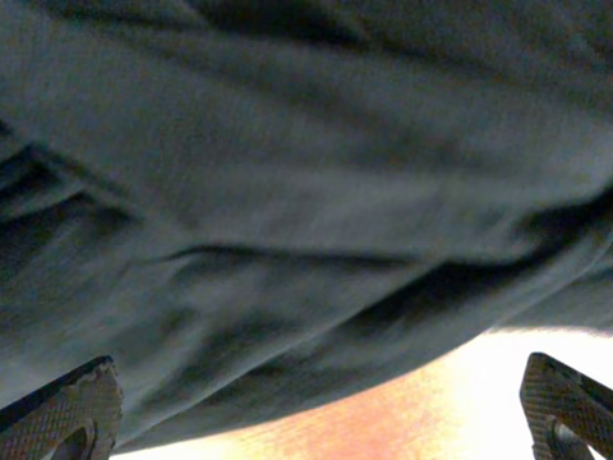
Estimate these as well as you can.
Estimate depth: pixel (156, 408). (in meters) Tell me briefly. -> Pixel (156, 408) sits about 0.186 metres away.
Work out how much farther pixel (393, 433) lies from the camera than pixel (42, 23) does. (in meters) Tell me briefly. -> Roughly 0.051 metres.
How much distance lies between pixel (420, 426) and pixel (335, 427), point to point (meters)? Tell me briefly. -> 0.044 metres
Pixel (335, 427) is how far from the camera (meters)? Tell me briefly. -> 0.199 metres, roughly.
